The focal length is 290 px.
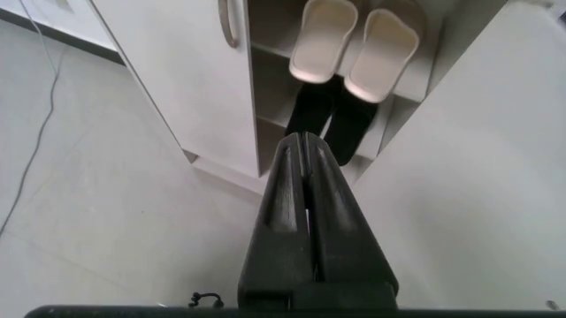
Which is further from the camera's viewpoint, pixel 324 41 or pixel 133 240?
pixel 133 240

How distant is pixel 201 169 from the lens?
1.067 meters

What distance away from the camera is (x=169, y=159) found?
3.584 feet

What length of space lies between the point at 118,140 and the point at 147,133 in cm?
11.0

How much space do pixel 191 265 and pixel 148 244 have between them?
16.9cm

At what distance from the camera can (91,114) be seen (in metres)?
1.171

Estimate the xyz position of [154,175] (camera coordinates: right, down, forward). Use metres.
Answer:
(-0.462, 0.070, 1.068)

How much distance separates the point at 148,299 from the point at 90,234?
311 mm

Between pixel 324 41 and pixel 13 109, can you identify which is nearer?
pixel 324 41

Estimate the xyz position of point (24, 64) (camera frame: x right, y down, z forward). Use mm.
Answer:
(-1121, -403, 1272)

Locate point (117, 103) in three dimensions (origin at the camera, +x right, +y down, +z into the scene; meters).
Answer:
(-0.666, -0.217, 1.186)

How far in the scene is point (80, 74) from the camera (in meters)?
1.238

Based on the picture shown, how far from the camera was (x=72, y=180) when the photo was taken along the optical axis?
1.064m

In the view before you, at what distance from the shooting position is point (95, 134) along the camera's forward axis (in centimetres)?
113.5

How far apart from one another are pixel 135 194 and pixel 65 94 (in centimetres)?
57.5

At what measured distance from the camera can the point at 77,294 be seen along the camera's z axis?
0.930 metres

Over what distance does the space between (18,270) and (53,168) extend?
1.181 feet

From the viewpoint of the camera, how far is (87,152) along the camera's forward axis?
3.623 ft

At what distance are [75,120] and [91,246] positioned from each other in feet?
1.696

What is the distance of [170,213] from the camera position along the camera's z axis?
1.018 meters
